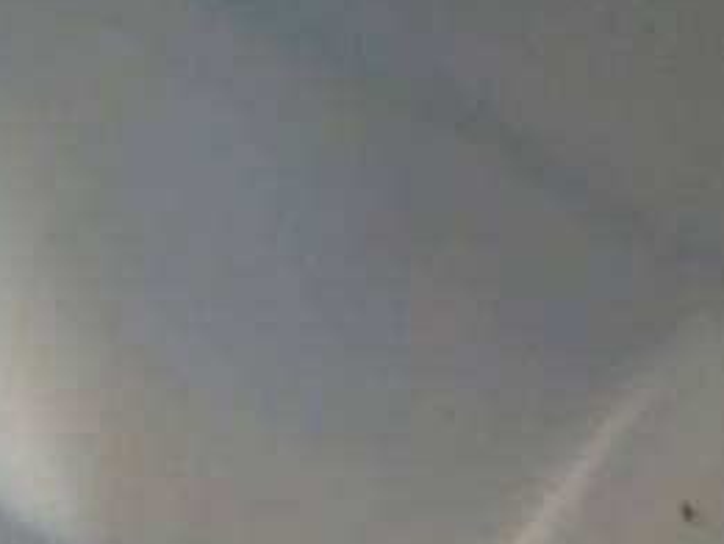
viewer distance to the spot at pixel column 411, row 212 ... 5 inches
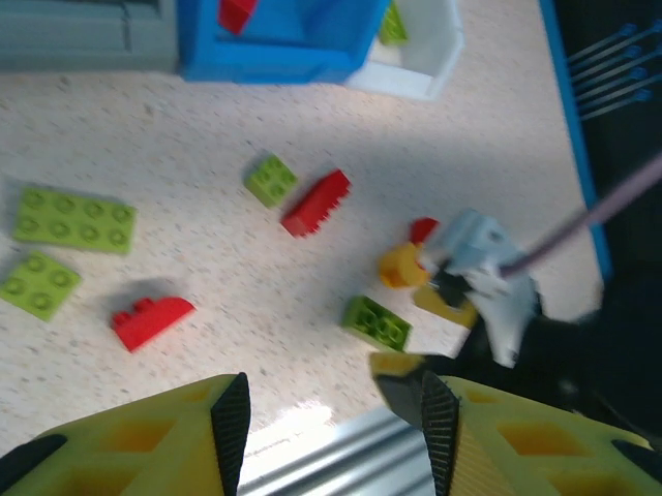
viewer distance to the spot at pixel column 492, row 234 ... 9 inches
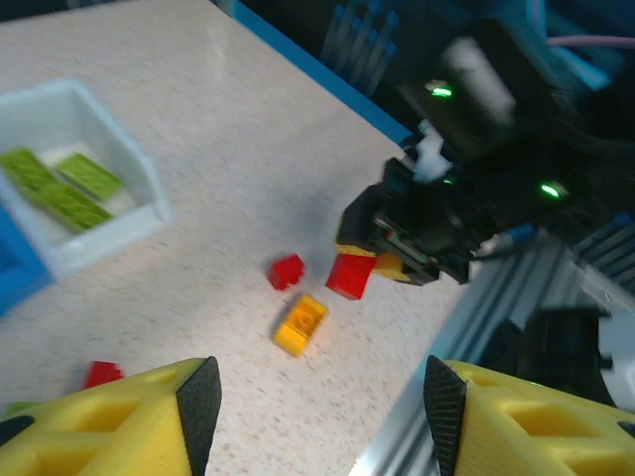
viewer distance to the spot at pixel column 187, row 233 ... 17 inches
